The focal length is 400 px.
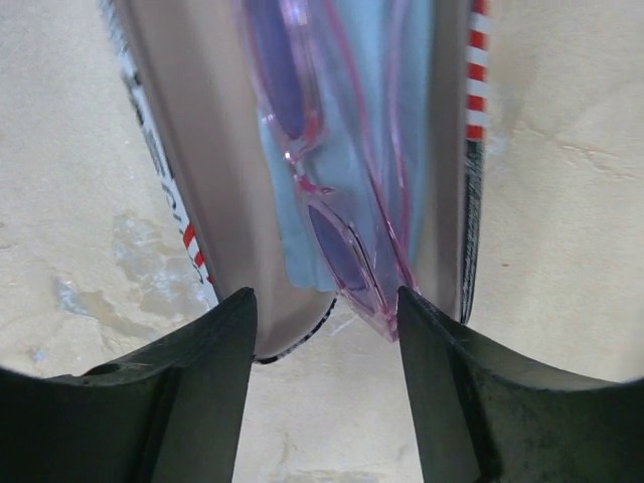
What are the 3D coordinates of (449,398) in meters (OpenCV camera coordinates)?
(0.025, 0.032, 0.084)

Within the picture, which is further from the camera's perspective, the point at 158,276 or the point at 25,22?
the point at 158,276

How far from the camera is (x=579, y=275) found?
0.660 ft

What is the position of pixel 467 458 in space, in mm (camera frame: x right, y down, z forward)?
(26, 40, 74)

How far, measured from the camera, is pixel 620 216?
185mm

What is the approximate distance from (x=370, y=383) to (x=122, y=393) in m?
0.200

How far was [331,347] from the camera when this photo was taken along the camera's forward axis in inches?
8.67

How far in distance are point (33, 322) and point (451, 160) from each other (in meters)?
0.222

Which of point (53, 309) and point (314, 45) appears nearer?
point (314, 45)

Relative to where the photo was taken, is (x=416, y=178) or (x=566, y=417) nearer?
(x=566, y=417)

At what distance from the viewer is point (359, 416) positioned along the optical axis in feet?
0.823

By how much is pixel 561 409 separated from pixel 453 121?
12.9 centimetres

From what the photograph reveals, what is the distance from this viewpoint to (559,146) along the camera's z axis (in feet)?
0.547

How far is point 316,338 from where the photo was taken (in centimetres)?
21.7

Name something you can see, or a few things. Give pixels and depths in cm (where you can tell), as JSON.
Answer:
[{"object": "light blue cloth", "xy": [418, 121], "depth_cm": 15.4}, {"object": "open grey-white pouch", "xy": [201, 200]}, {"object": "sunglasses", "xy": [332, 181], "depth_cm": 16.1}]

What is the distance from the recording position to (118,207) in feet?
0.571

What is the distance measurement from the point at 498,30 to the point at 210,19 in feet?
0.342

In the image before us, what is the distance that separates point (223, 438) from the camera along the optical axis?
102mm
